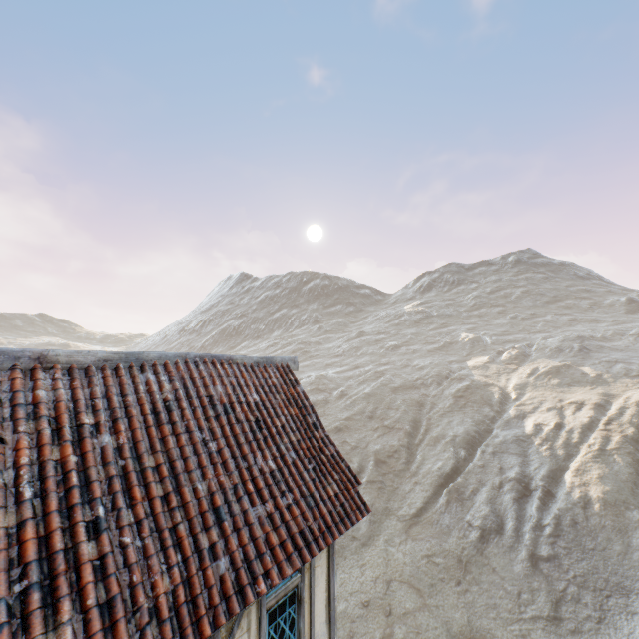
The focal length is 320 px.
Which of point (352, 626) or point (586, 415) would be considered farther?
point (586, 415)

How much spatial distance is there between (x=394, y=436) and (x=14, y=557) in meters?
32.7

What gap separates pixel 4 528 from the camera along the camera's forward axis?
3041mm

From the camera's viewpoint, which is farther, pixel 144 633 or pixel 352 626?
pixel 352 626

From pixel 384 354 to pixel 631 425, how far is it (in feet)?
114

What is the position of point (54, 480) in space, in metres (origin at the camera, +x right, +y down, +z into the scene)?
(-2.94, 1.79, 3.54)

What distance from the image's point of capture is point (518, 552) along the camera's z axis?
19.3 m

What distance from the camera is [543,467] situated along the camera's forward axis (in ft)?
80.1

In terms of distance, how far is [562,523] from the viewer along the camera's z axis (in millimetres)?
19922

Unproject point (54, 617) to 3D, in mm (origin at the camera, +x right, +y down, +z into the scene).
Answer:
(-2356, 2649, 2840)

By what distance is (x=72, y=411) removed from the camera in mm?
4191

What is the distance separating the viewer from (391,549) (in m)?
21.2

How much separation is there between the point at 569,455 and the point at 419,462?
11.4 m

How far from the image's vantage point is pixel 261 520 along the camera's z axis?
4.75 meters

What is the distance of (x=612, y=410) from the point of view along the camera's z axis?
28719mm

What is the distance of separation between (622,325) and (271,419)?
69.6 m

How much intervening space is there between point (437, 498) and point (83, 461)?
1053 inches

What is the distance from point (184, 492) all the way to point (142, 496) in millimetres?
522

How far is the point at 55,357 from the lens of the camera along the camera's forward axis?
448 centimetres

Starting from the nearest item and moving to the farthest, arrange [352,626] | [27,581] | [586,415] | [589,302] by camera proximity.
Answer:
[27,581] → [352,626] → [586,415] → [589,302]

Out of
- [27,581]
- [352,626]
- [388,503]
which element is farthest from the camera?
[388,503]

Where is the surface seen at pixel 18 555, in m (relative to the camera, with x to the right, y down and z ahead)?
(-2.82, 2.21, 2.99)
